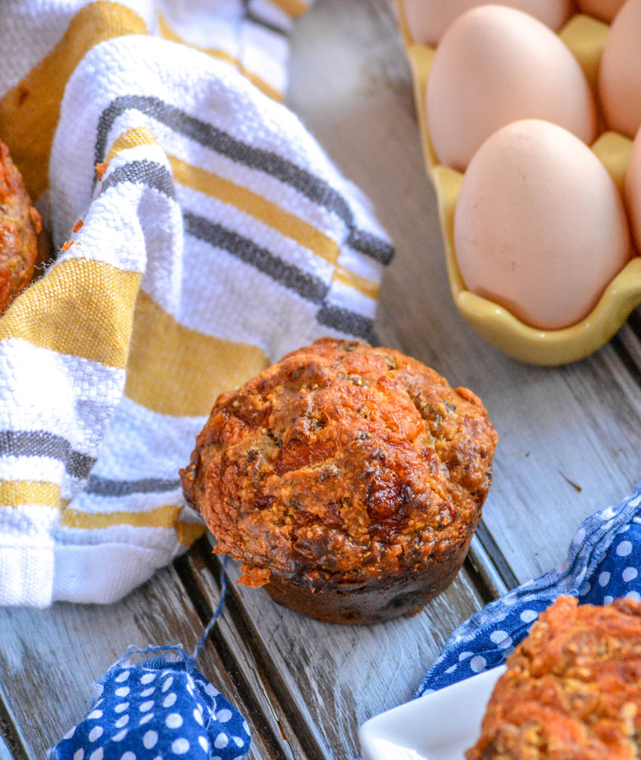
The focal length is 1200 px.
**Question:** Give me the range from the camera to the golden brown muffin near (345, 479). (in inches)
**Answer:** 11 inches, roughly.

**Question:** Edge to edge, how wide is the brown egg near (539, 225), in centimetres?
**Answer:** Just about 4 centimetres.

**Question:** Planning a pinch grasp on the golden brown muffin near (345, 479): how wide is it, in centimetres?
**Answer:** It measures about 7 centimetres.

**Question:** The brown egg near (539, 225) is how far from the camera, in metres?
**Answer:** Depth: 0.31 metres.

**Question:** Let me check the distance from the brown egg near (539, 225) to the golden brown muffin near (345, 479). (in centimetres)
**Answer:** About 9 centimetres.

